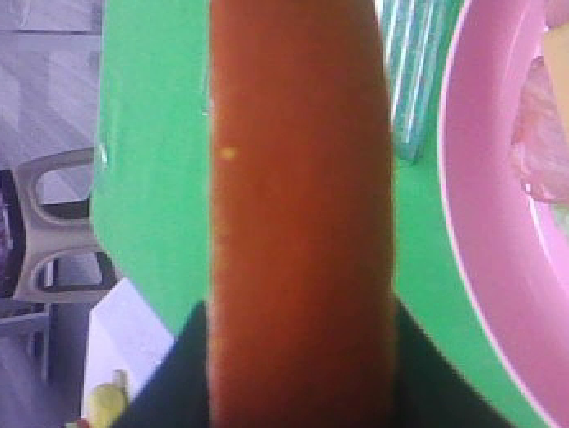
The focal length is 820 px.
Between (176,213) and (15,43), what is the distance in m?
1.621

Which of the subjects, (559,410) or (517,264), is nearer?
(559,410)

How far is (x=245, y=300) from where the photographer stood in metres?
0.079

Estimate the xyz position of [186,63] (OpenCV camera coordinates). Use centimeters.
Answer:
(-6.9, -10.6, 57.0)

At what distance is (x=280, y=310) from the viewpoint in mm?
79

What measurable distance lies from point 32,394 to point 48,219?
1.624 m

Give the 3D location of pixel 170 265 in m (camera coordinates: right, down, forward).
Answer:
(-0.085, 0.038, 0.614)

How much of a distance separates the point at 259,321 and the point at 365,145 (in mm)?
20

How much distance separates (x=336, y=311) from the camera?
0.261ft

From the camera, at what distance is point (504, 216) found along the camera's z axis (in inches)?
12.15

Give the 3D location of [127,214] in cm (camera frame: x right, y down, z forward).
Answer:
(-13.0, 0.0, 68.3)

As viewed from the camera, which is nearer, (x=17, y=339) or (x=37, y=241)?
(x=37, y=241)

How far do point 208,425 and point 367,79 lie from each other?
0.126 feet

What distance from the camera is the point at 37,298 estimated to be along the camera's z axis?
2149 millimetres

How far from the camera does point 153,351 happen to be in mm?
1329

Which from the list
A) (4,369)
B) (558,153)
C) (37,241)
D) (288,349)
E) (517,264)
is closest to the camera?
(288,349)

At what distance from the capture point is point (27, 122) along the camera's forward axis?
11.554 feet

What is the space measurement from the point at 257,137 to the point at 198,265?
501 millimetres

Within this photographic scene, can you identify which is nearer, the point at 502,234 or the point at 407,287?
the point at 502,234

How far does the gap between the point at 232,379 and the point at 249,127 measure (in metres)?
0.024

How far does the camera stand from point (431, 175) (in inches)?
14.21

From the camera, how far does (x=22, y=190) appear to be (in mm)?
2085

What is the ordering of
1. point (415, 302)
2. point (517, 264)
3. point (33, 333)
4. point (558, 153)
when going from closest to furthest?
point (558, 153) < point (517, 264) < point (415, 302) < point (33, 333)
